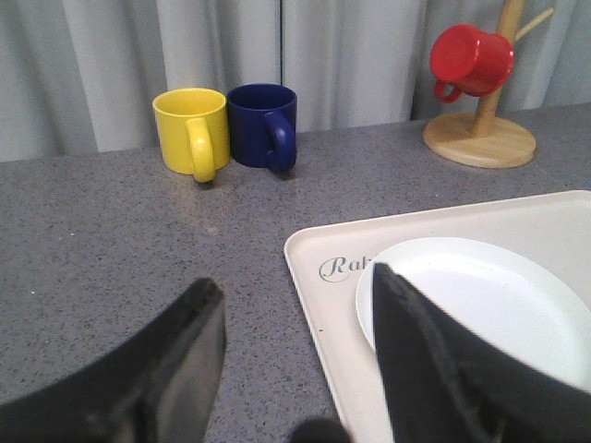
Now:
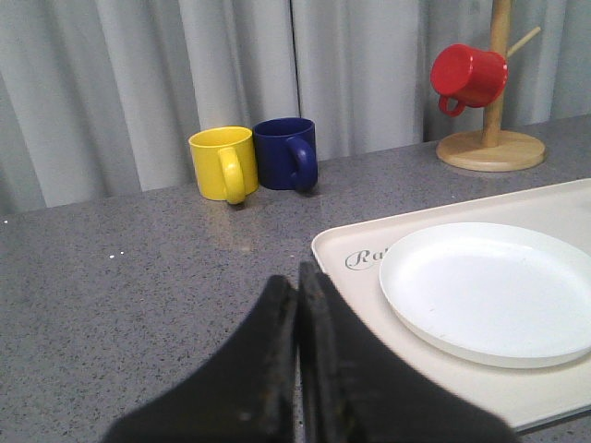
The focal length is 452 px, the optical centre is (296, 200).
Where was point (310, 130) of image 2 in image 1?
[292, 105]
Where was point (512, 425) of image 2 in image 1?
out of view
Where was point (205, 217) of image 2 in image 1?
[168, 194]
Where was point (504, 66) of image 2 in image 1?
[510, 53]
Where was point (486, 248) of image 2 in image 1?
[467, 268]
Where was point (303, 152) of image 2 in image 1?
[282, 132]
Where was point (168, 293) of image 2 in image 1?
[122, 295]
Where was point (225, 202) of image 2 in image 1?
[192, 178]
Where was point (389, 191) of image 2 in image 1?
[370, 180]
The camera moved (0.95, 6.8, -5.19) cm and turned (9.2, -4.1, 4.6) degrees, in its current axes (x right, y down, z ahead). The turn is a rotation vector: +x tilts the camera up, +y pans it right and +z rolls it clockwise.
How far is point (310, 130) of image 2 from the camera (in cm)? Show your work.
Match in image 1: (292, 105)
Lens distortion: small
Without the rotation = (292, 105) rotated by (-9.2, 4.1, -4.6) degrees = (320, 178)
Shift in y = 178 - 130 = 48 px
Pixels from centre = 178 - 200 = -22 px
Depth = (focal length · move down - pixels from centre · move ahead) / shift = (452 · 6.8 - (-22) · (-5.19)) / 48 = (3073.6 - 114.18) / 48 = 2959.42 / 48 = 61.7 cm
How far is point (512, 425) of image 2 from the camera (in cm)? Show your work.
Match in image 1: out of view, so can't triangulate
Estimated depth ≈ 28.0 cm
